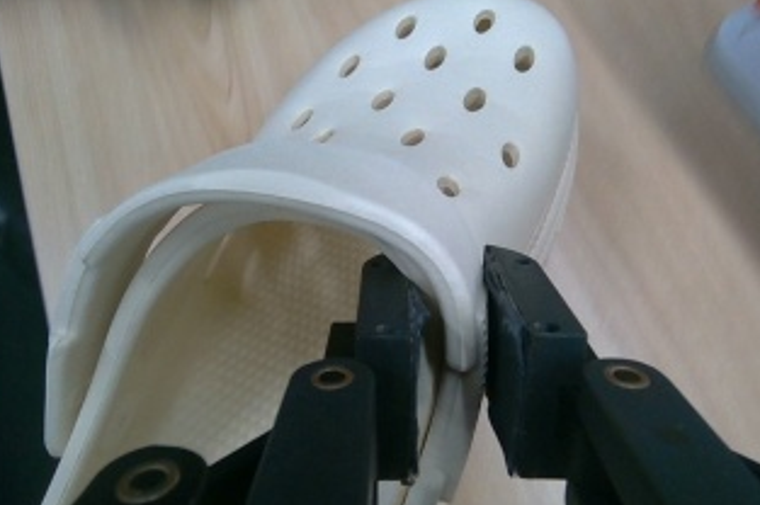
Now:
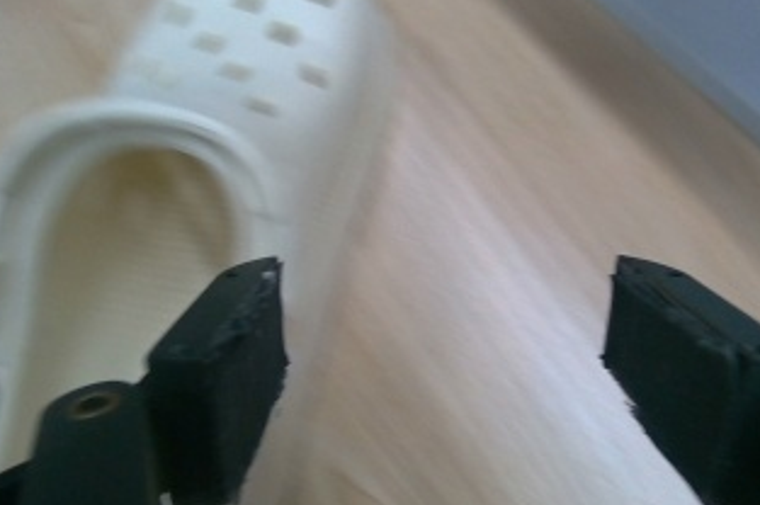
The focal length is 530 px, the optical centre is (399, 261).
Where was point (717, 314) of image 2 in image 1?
on the gripper
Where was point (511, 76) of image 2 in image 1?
[678, 238]
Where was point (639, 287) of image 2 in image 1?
on the gripper
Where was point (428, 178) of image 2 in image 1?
hidden
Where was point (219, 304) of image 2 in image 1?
on the gripper
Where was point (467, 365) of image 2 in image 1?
out of view
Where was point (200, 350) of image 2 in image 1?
on the gripper
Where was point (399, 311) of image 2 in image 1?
[527, 496]
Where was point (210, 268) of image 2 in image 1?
hidden
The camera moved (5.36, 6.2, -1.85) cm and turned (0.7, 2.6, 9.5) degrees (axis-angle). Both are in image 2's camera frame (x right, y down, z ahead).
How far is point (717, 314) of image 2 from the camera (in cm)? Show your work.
Match in image 1: it moves with the camera, so can't triangulate
Depth by eye: about 8.0 cm
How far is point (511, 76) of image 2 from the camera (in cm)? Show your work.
Match in image 1: (678, 238)
Lens distortion: small
Without the rotation = (678, 238) rotated by (-0.7, -2.6, -9.5) degrees = (641, 202)
Shift in x = 641 - 511 = 130 px
Pixels from centre = 641 - 399 = 242 px
Depth = (focal length * move right - pixels from centre * move ahead) / shift = (530 * 5.36 - 242 * (-1.85)) / 130 = (2840.8 - (-447.7)) / 130 = 3288.5 / 130 = 25.3 cm
